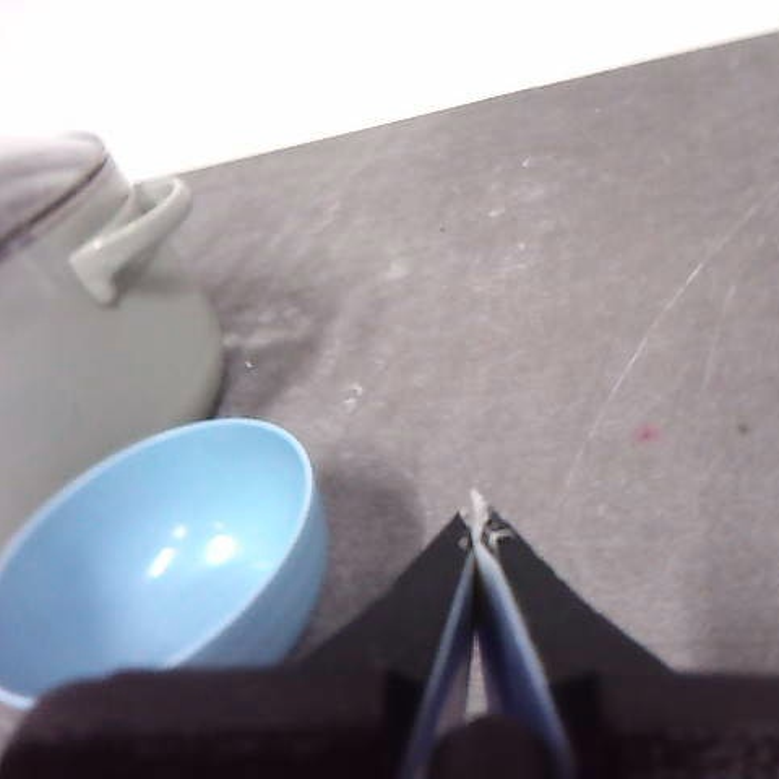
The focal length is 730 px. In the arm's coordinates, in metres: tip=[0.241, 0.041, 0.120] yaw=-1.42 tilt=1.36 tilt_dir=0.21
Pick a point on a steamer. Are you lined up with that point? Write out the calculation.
Steamer: pixel (60, 310)
Spot straight below the gripper: below the image
Offset right in the image ~ -0.177 m
Offset up in the image ~ 0.169 m
Image right, in the arm's axes = (cos(yaw), sin(yaw)) = (cos(-1.42), sin(-1.42)) = (0.150, -0.989)
Image up, in the arm's axes = (-sin(yaw), cos(yaw)) = (0.989, 0.150)
Move = offset right * image right + offset up * image up = -0.177 * (0.150, -0.989) + 0.169 * (0.989, 0.150) = (0.141, 0.200) m
Target = tip + move = (0.241, 0.041) + (0.141, 0.200) = (0.382, 0.241) m
Length of the move = sqrt(0.141**2 + 0.200**2) = 0.245 m
Lined up (within 0.02 m)? 0.245 >= 0.02, so no
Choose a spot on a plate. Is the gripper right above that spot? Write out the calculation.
Plate: pixel (159, 560)
Spot straight below the gripper: below the image
Offset right in the image ~ -0.158 m
Offset up in the image ~ 0.111 m
Image right, in the arm's axes = (cos(yaw), sin(yaw)) = (cos(-1.42), sin(-1.42)) = (0.150, -0.989)
Image up, in the arm's axes = (-sin(yaw), cos(yaw)) = (0.989, 0.150)
Move = offset right * image right + offset up * image up = -0.158 * (0.150, -0.989) + 0.111 * (0.989, 0.150) = (0.086, 0.173) m
Target = tip + move = (0.241, 0.041) + (0.086, 0.173) = (0.327, 0.214) m
Length of the move = sqrt(0.086**2 + 0.173**2) = 0.193 m
Lined up (within 0.02 m)? 0.193 >= 0.02, so no
